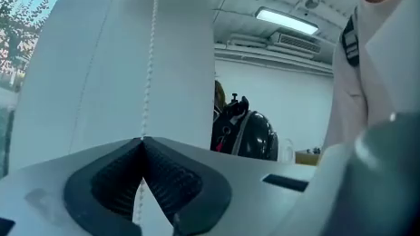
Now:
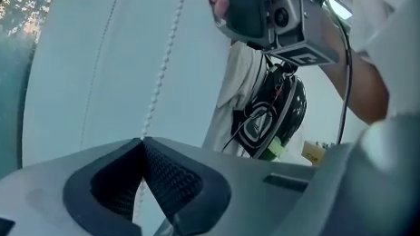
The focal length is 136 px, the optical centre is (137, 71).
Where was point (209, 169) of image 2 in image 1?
on the gripper
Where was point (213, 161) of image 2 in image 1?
on the gripper
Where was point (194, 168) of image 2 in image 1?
on the gripper
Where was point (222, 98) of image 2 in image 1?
hidden
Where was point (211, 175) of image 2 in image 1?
on the gripper
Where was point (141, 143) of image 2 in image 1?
on the gripper
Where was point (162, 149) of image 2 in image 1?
on the gripper
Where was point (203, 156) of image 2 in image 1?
on the gripper
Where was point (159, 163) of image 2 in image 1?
on the gripper
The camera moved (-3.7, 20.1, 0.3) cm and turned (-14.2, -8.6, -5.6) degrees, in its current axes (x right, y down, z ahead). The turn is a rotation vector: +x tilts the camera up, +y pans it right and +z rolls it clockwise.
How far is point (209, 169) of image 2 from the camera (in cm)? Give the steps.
In image 1: it moves with the camera, so can't triangulate
Estimated depth ≈ 5.7 cm
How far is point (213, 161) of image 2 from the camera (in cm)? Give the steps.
In image 1: it moves with the camera, so can't triangulate
Estimated depth ≈ 6.3 cm
